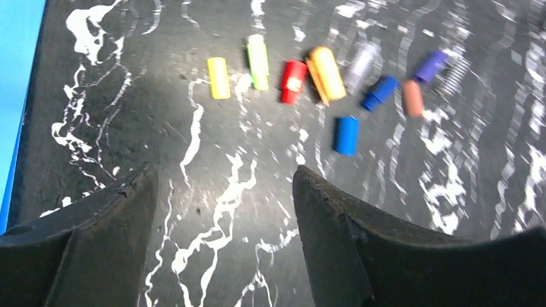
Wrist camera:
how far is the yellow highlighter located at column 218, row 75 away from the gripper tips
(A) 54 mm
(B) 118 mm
(B) 118 mm
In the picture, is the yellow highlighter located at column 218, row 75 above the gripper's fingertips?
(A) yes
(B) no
(A) yes
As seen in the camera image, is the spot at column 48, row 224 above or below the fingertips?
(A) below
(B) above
(A) below
